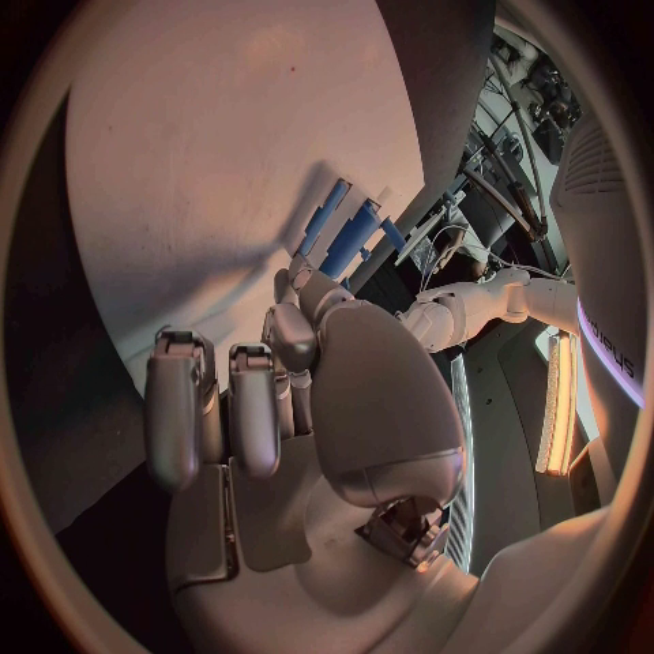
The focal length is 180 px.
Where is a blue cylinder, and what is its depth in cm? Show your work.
Pixel: (354, 232)
Edge pixels: (340, 232), (361, 248)
Size in the image = √((361 − 340)² + (248 − 232)²) = 26 px
Real size ≈ 1.9 cm
Depth = focal length × real size / size in the image = 180 × 1.9 / 26 = 13.2 cm
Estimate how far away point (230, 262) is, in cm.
9.7
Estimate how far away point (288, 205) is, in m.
0.097
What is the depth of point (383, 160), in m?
0.123
